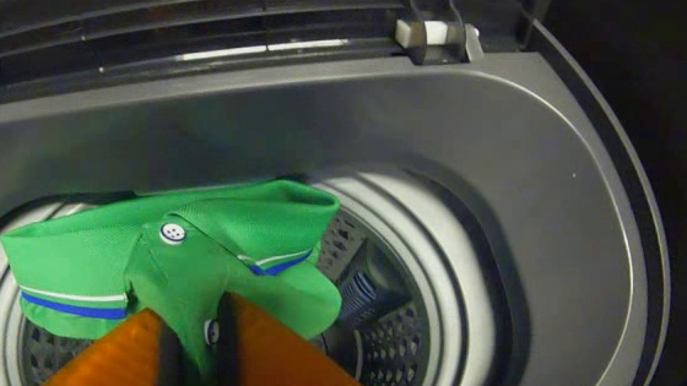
estimated depth of the spot at pixel 32,81: 12.6 cm
measured distance the spot at pixel 233,22 to the spot at pixel 250,250: 10.8 cm
more distant of the spot at pixel 91,376 / the spot at pixel 250,250: the spot at pixel 250,250
sensor-to-spot at pixel 233,22 distance: 14.4 cm
nearest pick (the spot at pixel 261,375, the spot at pixel 93,217): the spot at pixel 261,375
